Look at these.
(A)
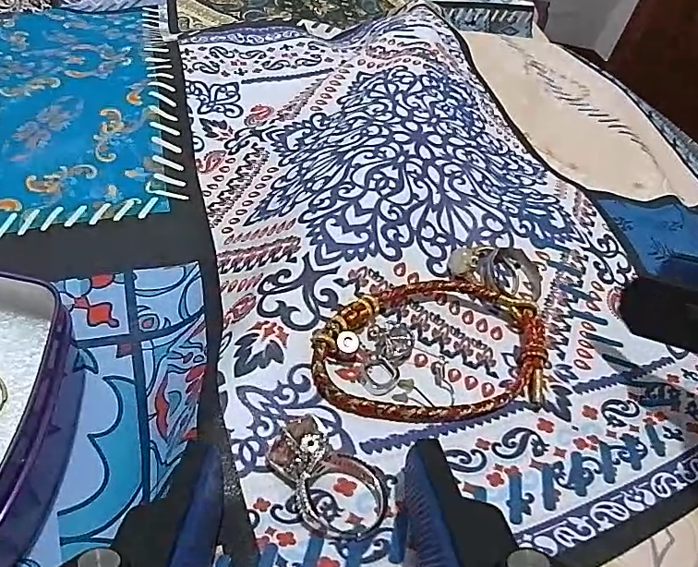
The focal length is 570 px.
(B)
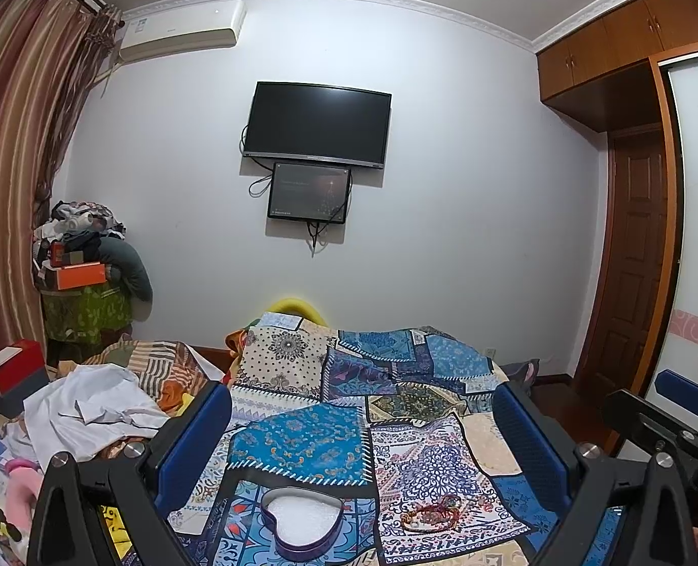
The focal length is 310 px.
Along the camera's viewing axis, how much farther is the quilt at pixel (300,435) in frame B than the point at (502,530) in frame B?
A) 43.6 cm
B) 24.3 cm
B) 24.3 cm
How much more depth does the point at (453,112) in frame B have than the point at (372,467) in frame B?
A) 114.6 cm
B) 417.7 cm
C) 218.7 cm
A) 114.6 cm
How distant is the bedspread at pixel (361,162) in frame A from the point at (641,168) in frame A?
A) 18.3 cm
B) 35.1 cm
A) 18.3 cm
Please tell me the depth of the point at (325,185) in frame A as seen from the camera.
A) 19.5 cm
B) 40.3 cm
A) 19.5 cm
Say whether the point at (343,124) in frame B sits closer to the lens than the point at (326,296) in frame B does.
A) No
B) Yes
B) Yes
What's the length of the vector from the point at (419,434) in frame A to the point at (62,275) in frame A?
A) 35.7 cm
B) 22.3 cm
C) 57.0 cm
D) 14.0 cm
D) 14.0 cm
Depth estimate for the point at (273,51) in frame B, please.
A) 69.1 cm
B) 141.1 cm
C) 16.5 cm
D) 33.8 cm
B) 141.1 cm
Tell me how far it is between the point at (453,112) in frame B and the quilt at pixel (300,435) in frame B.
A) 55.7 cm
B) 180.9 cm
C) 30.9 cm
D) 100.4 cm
B) 180.9 cm
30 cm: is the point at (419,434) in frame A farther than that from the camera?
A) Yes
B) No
B) No
